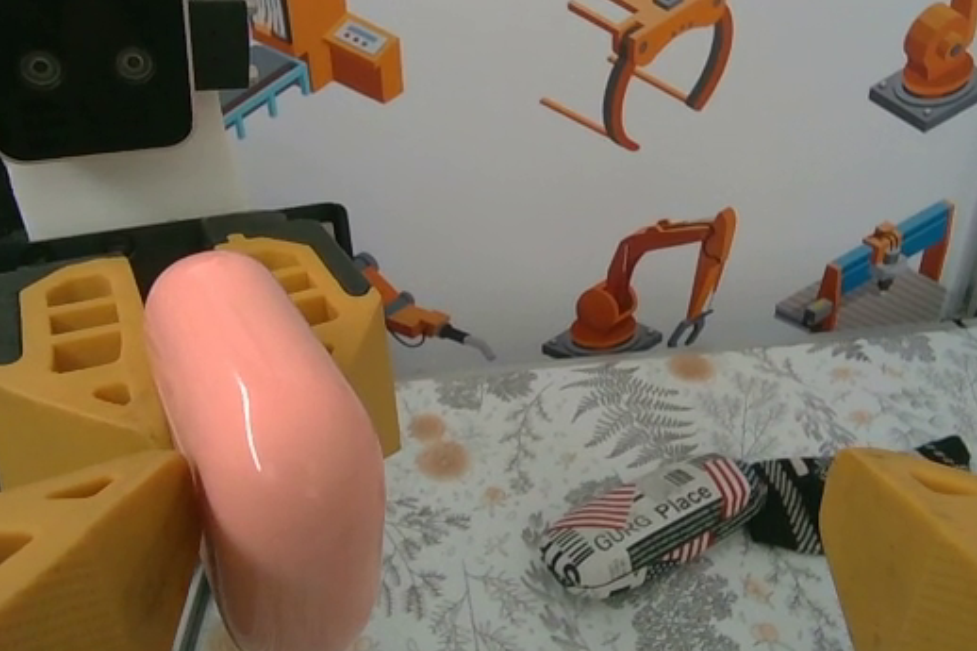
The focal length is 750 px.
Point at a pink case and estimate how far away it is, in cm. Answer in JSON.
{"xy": [276, 436], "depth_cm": 8.8}
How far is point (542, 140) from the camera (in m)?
0.664
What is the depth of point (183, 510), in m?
0.090
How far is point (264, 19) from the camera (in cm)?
59.2
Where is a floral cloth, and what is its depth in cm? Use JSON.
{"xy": [512, 446], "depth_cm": 58.3}
